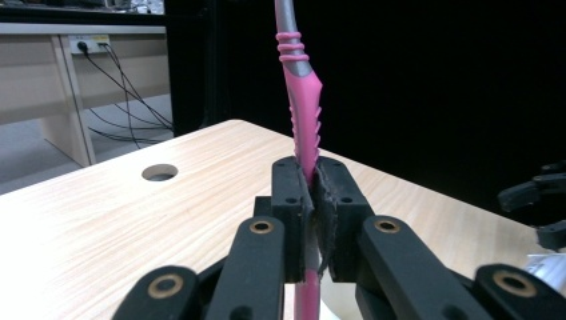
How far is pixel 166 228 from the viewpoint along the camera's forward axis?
1.059 feet

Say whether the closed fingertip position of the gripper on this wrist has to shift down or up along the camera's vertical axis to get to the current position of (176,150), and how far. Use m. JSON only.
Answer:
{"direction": "up", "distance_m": 0.025}

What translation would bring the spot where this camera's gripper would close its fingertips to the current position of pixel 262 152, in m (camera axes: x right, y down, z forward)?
(-0.046, -0.021, 0.397)

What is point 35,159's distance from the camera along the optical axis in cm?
149.7

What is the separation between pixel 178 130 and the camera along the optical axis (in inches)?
58.55

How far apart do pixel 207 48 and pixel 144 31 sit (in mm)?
542

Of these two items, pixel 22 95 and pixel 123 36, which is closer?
pixel 22 95

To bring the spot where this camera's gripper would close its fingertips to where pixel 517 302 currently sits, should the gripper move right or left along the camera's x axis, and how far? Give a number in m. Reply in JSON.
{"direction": "right", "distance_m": 0.032}

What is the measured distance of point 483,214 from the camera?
0.409 meters

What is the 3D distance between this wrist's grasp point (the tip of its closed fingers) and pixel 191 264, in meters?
0.217

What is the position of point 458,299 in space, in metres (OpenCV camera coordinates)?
(0.030, 0.024, 0.049)

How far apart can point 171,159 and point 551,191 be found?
0.503 meters

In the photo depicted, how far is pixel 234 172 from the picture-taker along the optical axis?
44.2cm

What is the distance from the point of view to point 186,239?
311 millimetres

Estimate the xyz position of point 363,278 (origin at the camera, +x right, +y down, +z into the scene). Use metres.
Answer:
(0.021, 0.031, 0.076)

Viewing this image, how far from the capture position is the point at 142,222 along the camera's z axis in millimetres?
328

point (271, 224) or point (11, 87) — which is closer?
point (271, 224)

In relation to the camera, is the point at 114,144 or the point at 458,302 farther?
the point at 114,144

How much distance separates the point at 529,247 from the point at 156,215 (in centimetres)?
45.6

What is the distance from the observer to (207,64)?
3.827 feet

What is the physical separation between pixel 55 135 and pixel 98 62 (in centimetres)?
53.1

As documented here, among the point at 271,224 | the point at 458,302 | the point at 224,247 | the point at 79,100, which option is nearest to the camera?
the point at 458,302

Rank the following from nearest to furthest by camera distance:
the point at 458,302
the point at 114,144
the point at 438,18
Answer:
the point at 458,302 → the point at 438,18 → the point at 114,144

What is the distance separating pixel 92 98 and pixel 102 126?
477 mm

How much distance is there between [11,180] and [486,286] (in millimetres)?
1813

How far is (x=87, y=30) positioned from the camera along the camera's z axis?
4.108 feet

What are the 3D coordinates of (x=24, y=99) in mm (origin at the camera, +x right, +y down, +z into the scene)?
(-1080, -255, 1201)
